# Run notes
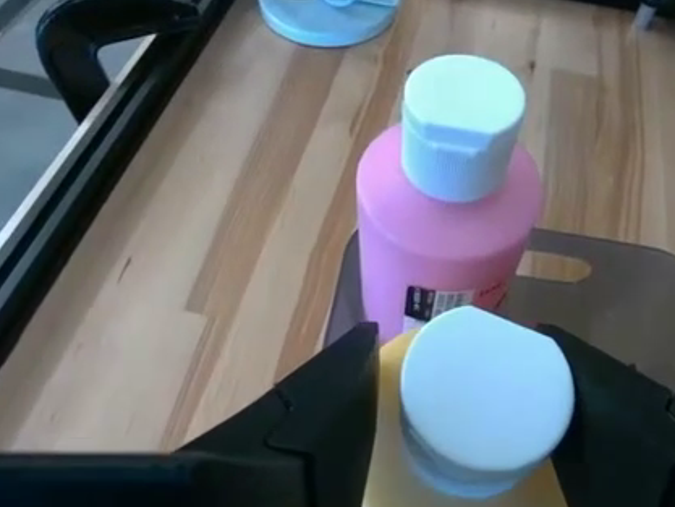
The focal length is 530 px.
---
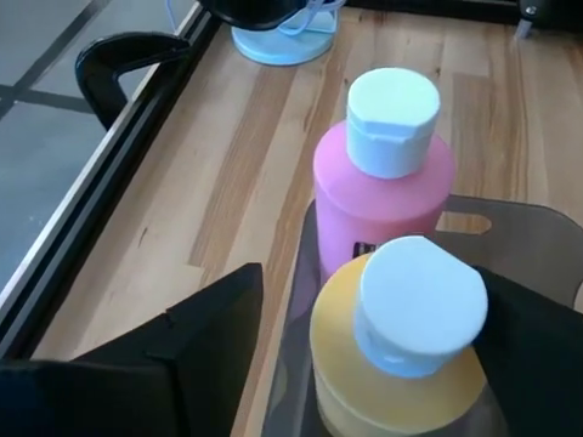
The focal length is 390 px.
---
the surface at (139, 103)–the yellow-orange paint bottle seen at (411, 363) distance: 13.2 inches
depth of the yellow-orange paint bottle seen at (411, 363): 3.1 inches
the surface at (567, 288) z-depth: 7.1 inches
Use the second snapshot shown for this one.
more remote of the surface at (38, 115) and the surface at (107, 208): the surface at (38, 115)
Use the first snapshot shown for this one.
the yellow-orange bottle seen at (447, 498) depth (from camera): 3.6 inches
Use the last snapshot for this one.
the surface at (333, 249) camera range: 6.1 inches
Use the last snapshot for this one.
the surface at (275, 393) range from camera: 8.9 inches
